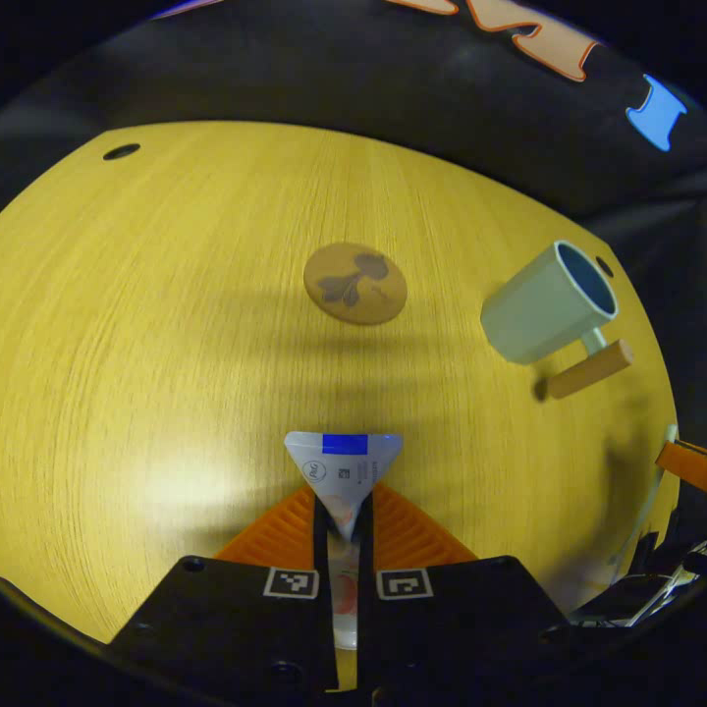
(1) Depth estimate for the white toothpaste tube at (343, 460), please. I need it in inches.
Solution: approximately 4.8 inches
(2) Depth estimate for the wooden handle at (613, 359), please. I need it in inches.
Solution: approximately 6.0 inches
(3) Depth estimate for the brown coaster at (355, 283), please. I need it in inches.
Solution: approximately 9.2 inches
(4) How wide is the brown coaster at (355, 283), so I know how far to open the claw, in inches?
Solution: approximately 3.2 inches
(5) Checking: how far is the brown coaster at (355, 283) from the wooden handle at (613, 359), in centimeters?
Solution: approximately 19.7 centimeters
